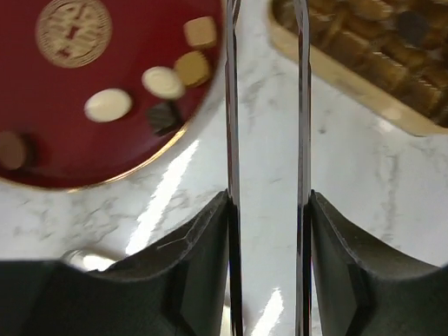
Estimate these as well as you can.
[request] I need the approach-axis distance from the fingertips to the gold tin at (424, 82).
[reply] Approximately 165 millimeters.
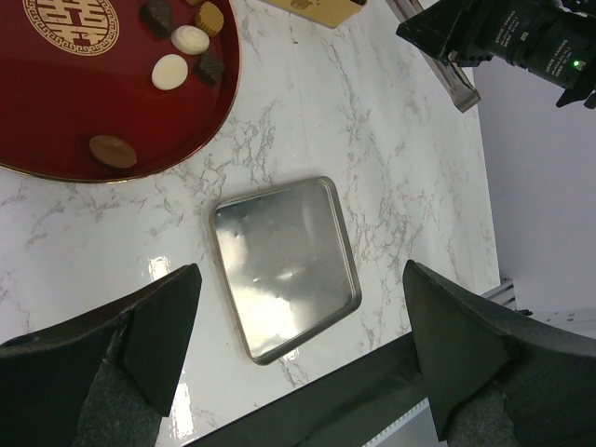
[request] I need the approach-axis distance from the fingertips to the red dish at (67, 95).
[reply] Approximately 196 millimeters.
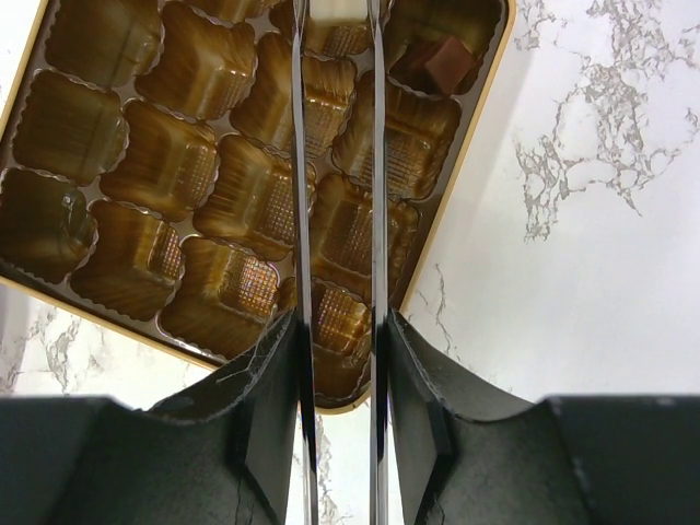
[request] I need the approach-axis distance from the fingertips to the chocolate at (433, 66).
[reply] Approximately 93 millimeters.
